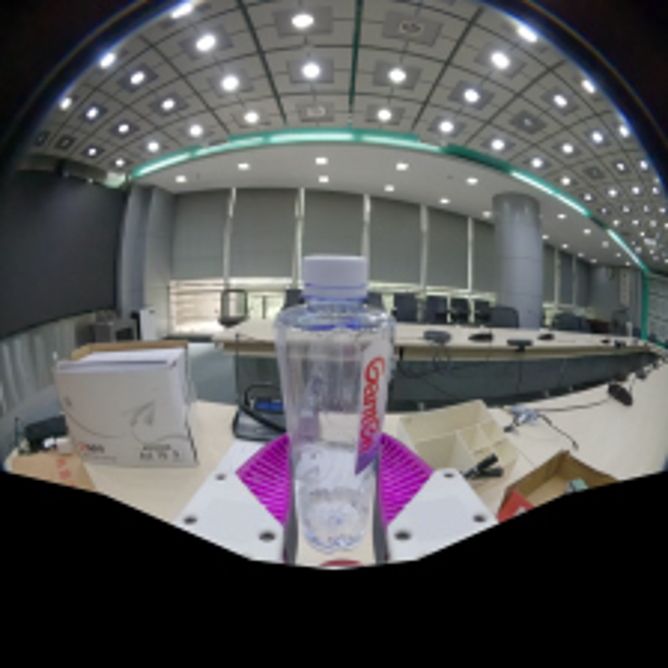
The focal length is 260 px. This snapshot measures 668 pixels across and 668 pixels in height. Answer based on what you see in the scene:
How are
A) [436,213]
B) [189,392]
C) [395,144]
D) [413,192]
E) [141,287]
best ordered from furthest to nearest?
[436,213], [413,192], [141,287], [395,144], [189,392]

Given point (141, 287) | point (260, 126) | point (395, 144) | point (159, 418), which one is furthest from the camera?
point (141, 287)

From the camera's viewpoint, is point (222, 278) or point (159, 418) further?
point (222, 278)

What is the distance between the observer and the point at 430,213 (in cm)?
514.1

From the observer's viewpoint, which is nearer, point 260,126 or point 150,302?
point 260,126

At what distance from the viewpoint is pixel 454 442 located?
0.431m

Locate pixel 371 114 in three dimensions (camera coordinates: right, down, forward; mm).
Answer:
(392, -2397, 2071)

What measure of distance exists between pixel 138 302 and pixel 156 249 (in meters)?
1.037

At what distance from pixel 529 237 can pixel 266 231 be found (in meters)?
4.842

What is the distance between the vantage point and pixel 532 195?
2.972m

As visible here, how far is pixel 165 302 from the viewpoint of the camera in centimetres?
432.0

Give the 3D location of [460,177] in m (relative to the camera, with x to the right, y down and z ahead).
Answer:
(1.997, -2.479, 3.247)

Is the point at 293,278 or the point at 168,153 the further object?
the point at 293,278

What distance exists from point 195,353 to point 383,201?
4664 mm

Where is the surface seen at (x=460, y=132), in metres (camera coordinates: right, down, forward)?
(1.452, -2.322, 2.041)

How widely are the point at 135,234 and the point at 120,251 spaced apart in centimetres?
45.6

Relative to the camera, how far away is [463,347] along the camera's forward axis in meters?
1.675

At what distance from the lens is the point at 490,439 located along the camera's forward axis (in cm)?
44.5

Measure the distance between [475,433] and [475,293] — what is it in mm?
6244

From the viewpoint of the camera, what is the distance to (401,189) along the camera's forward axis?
4326mm

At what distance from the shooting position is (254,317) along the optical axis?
4.934 meters

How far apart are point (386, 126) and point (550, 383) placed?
11.913 feet

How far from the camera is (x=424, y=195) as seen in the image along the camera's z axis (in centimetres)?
445.1
